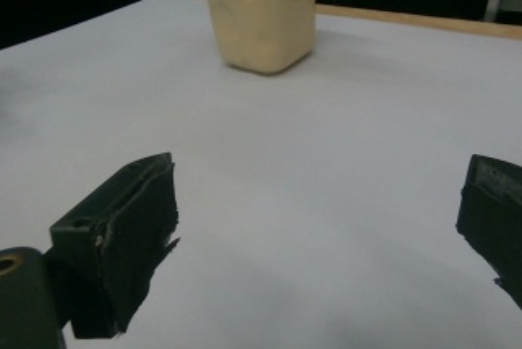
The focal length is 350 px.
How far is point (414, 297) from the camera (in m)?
0.16
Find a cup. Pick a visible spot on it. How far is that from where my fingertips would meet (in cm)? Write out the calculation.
Where the fingertips would meet: pixel (309, 174), depth ~ 11.2 cm
Cup: pixel (260, 12), depth ~ 30.0 cm
Forward = object depth - fingertip depth = 30.0 - 11.2 = 18.8 cm
Right of the fingertips ~ -2.7 cm
Down from the fingertips ~ -12.7 cm
Distance = sqrt(forward**2 + right**2 + down**2) = sqrt(18.8**2 + (-2.7)**2 + (-12.7)**2) = 22.8 cm
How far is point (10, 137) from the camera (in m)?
0.30
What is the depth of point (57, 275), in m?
0.06
